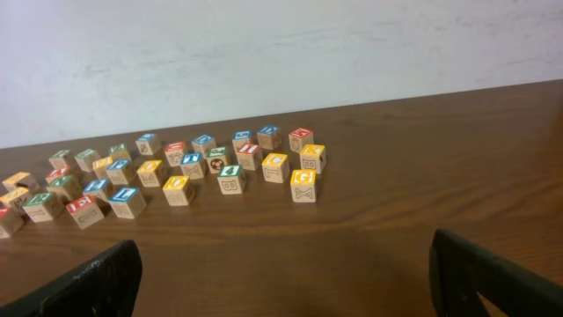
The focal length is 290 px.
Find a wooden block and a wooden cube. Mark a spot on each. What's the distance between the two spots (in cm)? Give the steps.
Wooden block: pixel (44, 207), depth ~ 39.7 cm
Wooden cube: pixel (276, 162), depth ~ 39.8 cm
Difference across the image ~ 33.3 cm
Depth difference = 39.8 - 39.7 = 0.1 cm
Distance = sqrt(difference across the image**2 + depth difference**2) = sqrt(33.3**2 + 0.1**2) = 33.3 cm
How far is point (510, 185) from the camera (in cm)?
33.8
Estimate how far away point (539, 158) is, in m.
0.37
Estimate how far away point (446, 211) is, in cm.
31.8
